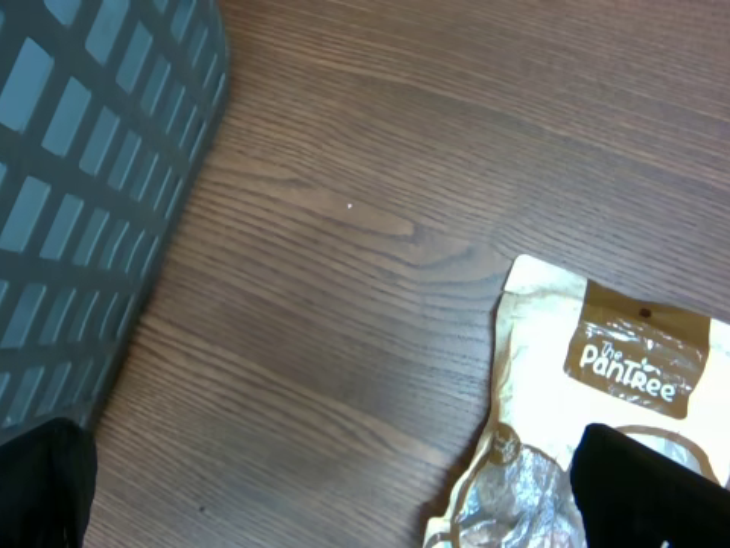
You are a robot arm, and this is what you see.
Would panning the wrist camera slightly right bring the grey lattice basket at column 29, row 108 nearer the image centre? No.
To hide the tan Pantree snack pouch at column 621, row 363, which half of the photo should you cover, the left or right? Right.
